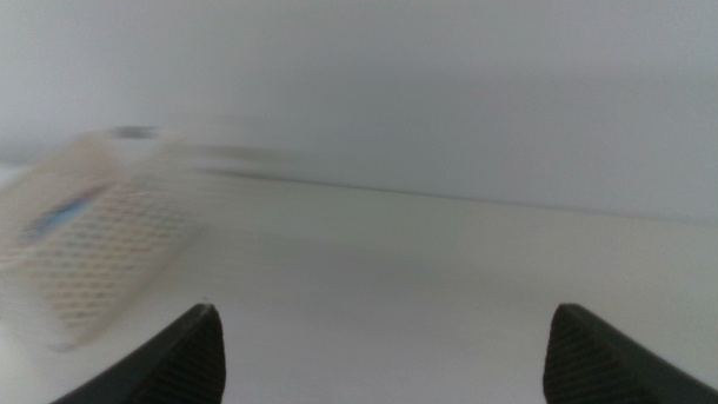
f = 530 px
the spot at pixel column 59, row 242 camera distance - 55.2 cm
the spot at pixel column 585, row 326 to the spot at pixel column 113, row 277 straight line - 62.6 cm
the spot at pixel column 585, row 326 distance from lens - 10.3 cm
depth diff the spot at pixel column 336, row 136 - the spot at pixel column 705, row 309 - 22.5 cm
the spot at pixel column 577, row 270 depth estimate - 55.6 cm
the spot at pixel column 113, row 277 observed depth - 62.8 cm
